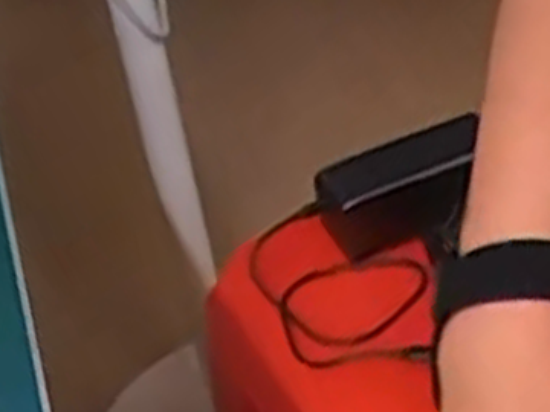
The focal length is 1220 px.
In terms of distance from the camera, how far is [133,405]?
130.0 centimetres

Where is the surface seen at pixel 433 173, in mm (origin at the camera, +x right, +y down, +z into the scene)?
(104, -21, 794)

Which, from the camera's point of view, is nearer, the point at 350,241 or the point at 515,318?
the point at 515,318

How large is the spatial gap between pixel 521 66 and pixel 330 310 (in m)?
0.377

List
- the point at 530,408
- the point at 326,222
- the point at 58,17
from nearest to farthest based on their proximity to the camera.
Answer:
the point at 530,408
the point at 326,222
the point at 58,17

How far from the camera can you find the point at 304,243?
0.795 meters

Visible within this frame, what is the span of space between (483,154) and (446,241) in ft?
1.274

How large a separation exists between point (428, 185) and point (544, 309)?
0.412 meters

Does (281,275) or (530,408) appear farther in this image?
(281,275)

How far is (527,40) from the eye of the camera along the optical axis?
1.400 ft

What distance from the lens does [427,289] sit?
2.572 feet

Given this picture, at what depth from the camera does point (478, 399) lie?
401 mm

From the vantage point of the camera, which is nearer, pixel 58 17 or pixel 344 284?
pixel 344 284

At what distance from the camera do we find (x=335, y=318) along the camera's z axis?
0.775 meters

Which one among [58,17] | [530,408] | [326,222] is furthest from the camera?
[58,17]

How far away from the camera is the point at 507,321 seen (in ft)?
1.299

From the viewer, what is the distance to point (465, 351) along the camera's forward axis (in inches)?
15.94

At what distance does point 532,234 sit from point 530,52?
6.7 centimetres

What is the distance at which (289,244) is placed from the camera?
79.2cm

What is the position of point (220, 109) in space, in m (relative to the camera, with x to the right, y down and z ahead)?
(-0.081, -0.147, 1.860)

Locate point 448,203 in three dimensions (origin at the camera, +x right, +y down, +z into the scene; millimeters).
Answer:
(115, -1, 807)

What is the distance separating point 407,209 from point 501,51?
36.2 centimetres

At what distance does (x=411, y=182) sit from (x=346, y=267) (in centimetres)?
7.1
